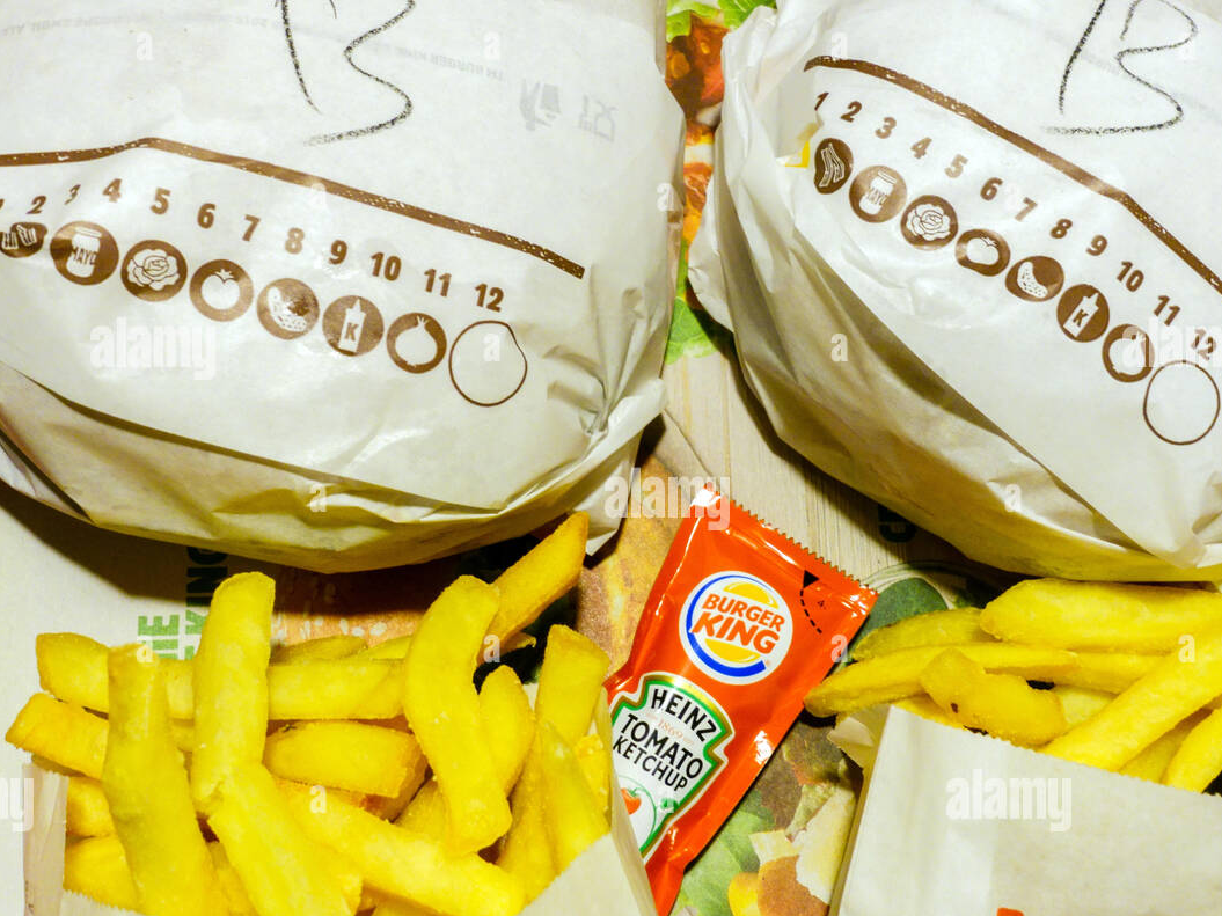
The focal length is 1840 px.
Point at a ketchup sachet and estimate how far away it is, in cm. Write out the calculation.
Position in the image: (721, 676)
Edges: (657, 911), (774, 532)
Size in the image = √((774 − 657)² + (911 − 532)²) = 397 px
Actual size ≈ 8.7 cm
Depth = focal length × actual size / size in the image = 1840 × 8.7 / 397 = 40.3 cm
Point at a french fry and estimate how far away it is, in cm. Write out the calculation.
Position in the image: (285, 682)
Edges: (41, 671), (400, 691)
Size in the image = √((400 − 41)² + (691 − 671)²) = 360 px
Actual size ≈ 6.5 cm
Depth = focal length × actual size / size in the image = 1840 × 6.5 / 360 = 33.2 cm
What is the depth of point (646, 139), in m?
0.366
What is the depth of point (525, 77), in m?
0.353
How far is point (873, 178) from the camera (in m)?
0.353
